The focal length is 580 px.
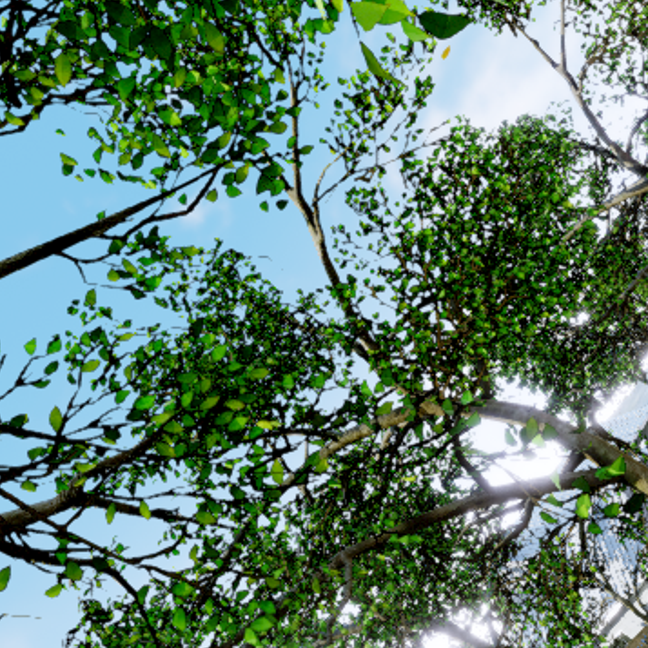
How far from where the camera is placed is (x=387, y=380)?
4018 millimetres

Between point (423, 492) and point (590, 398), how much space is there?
19.1ft

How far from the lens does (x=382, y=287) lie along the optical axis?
22.1 ft

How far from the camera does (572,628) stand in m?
9.88

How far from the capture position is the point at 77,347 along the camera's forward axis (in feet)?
14.5

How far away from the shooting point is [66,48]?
4839 millimetres

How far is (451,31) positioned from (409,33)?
14 cm

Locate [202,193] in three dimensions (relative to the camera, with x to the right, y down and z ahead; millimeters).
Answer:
(-929, -1035, 4683)

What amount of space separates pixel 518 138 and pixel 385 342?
3.07 m

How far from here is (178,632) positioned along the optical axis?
8449 millimetres

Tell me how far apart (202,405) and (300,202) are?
7.40 meters

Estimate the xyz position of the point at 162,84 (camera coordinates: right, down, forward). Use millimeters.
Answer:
(-1530, -2331, 5786)

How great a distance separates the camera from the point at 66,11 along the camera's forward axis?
4.49 metres

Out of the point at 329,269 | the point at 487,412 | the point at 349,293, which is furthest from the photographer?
the point at 329,269

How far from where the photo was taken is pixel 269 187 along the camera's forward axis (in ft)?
12.3

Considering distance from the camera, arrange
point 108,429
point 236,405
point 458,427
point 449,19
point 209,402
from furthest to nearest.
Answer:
point 236,405 > point 209,402 > point 108,429 > point 458,427 > point 449,19

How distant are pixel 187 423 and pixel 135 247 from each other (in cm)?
699

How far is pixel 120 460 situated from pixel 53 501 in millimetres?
972

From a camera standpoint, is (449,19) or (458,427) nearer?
(449,19)

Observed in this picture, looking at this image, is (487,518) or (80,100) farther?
(487,518)

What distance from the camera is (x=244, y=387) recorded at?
9210 millimetres

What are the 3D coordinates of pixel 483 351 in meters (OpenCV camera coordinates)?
(2.07, 0.34, 7.24)

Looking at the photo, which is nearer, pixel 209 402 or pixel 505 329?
pixel 209 402
